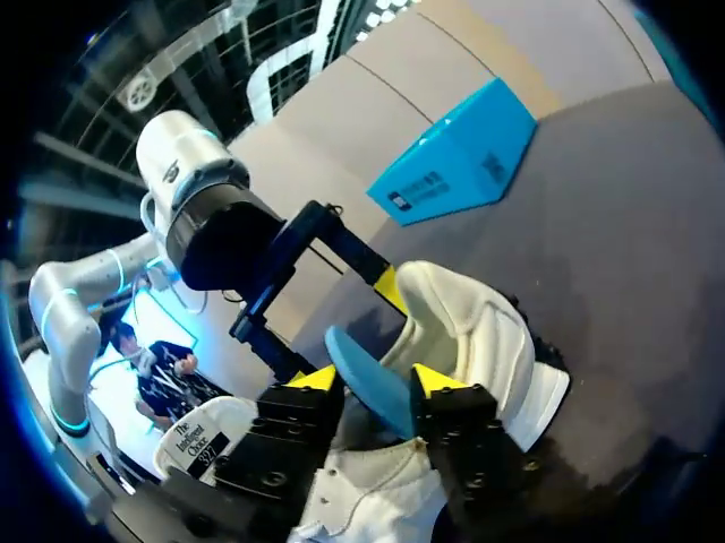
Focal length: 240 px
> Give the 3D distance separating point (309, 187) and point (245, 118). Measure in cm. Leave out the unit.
412.0
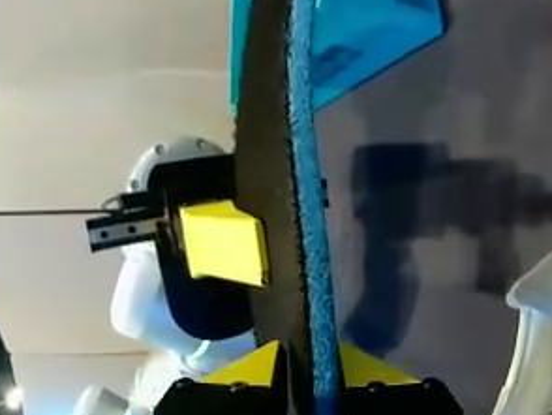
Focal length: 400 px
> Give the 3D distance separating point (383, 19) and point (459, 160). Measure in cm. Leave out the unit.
15.3
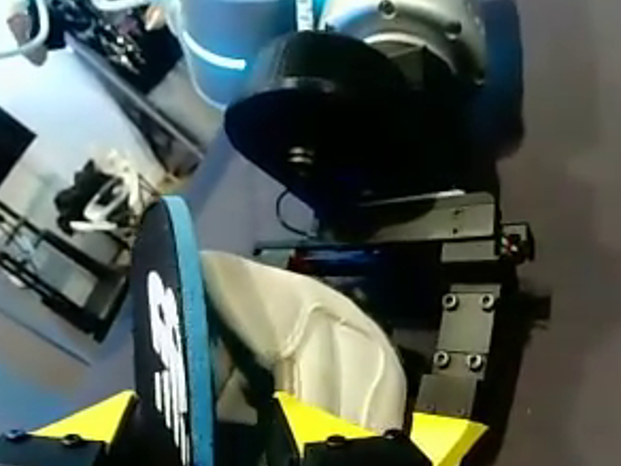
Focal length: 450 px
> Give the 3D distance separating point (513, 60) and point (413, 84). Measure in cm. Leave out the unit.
16.8
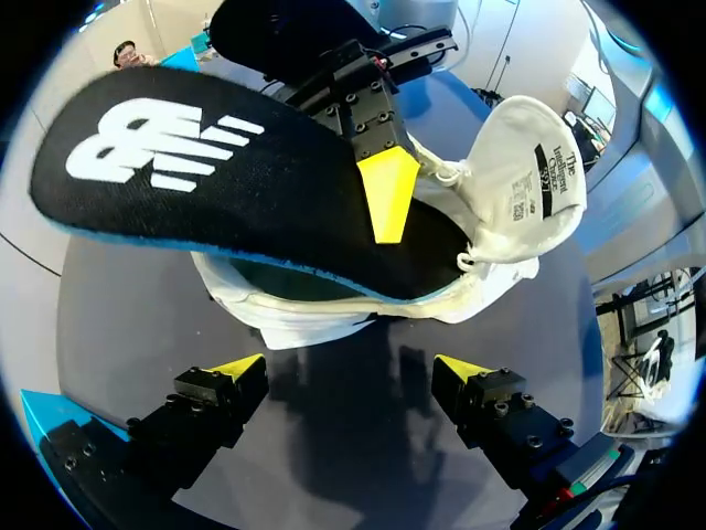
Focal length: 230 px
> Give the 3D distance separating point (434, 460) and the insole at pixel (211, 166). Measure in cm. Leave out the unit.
24.4
